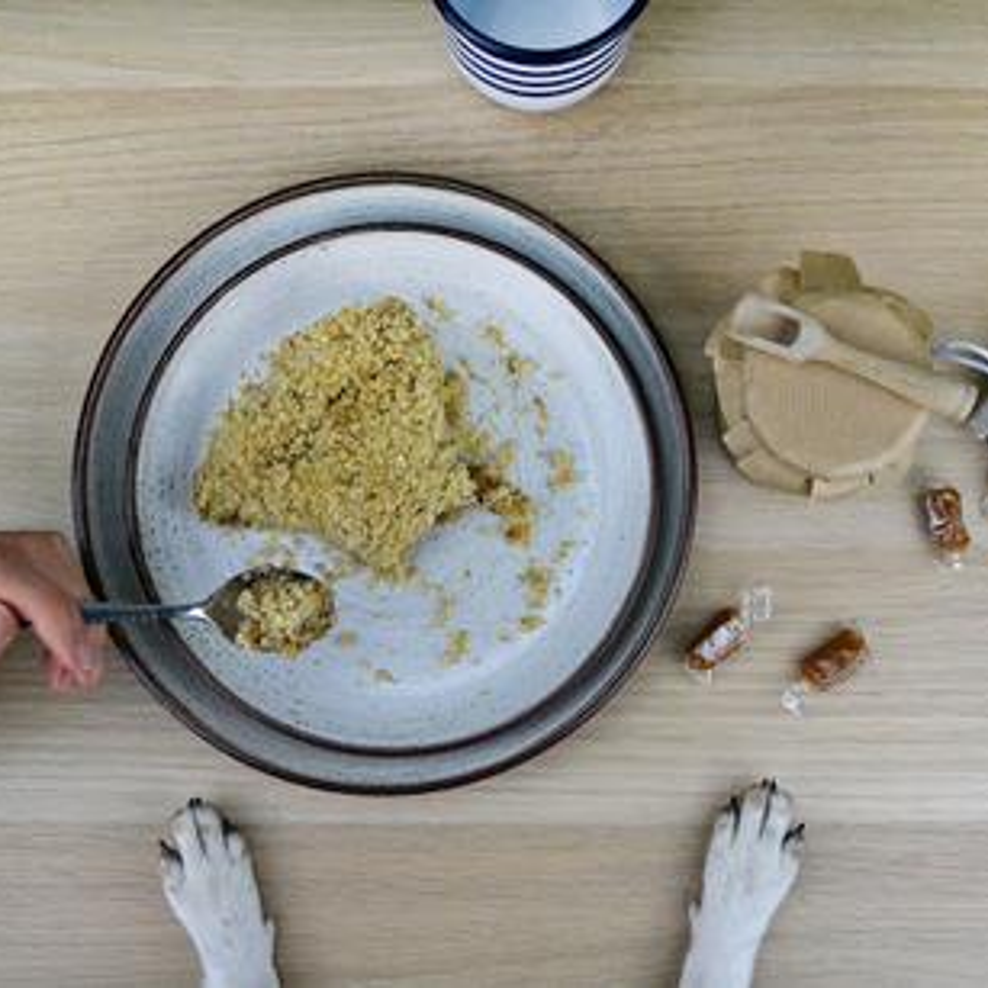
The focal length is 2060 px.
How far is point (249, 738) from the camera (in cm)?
88.4
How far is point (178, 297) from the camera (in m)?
0.89
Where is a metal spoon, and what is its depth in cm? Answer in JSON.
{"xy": [168, 613], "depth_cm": 87.0}
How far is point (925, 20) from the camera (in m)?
0.91
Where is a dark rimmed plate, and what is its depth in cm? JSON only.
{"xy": [133, 561], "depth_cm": 89.8}
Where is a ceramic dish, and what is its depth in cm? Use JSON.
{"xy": [345, 680], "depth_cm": 90.3}
